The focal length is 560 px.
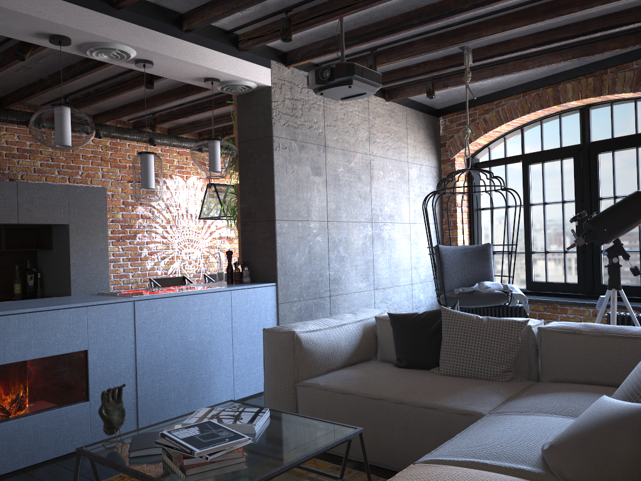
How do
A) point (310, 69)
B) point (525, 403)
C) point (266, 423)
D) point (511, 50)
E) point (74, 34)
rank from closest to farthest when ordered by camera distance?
point (266, 423)
point (525, 403)
point (74, 34)
point (511, 50)
point (310, 69)

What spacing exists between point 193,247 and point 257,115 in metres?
3.43

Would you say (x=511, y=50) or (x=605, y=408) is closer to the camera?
(x=605, y=408)

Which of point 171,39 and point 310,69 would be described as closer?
point 171,39

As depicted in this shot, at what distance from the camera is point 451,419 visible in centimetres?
253

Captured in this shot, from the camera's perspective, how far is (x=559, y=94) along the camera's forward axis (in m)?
5.38

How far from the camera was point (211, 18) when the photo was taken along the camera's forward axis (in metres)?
3.58

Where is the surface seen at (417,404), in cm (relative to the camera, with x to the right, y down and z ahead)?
(46, 77, 265)

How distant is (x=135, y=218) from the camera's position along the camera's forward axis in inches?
270

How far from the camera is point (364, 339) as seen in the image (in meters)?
3.55

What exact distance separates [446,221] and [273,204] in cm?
294

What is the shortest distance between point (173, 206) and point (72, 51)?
385cm

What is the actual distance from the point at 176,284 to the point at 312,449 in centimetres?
499

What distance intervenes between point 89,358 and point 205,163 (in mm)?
1616

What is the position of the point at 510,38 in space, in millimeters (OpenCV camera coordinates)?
(1515, -1638, 4426)

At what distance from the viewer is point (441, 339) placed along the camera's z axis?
317 centimetres

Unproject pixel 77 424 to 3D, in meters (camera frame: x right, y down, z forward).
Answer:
(-1.37, 1.02, 3.14)

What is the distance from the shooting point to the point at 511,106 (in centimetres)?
584

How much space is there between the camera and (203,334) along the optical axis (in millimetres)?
3850

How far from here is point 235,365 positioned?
407 centimetres

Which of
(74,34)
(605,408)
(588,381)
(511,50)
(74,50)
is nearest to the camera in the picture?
(605,408)

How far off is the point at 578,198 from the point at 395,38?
102 inches
